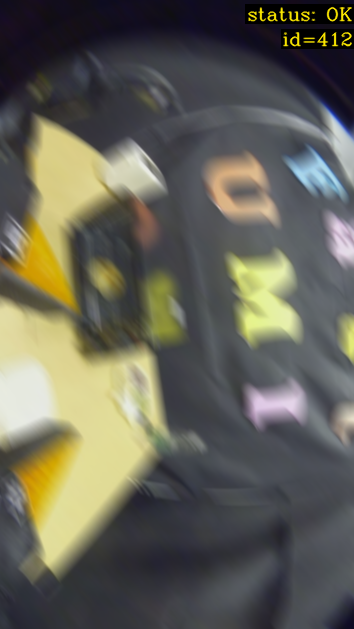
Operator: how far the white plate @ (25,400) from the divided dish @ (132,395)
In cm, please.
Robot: ~36.0 centimeters
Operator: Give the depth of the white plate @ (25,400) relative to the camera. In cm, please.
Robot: ~27.6 centimeters
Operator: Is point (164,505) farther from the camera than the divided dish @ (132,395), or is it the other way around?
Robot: point (164,505)
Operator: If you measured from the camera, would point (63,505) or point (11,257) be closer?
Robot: point (11,257)
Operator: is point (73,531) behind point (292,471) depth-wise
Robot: nope
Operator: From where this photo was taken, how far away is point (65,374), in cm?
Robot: ~39.3 centimeters
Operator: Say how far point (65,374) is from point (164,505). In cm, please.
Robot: ~89.2 centimeters
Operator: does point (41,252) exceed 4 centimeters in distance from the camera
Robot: yep
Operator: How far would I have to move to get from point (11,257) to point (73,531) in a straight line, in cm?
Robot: ~53.3 centimeters
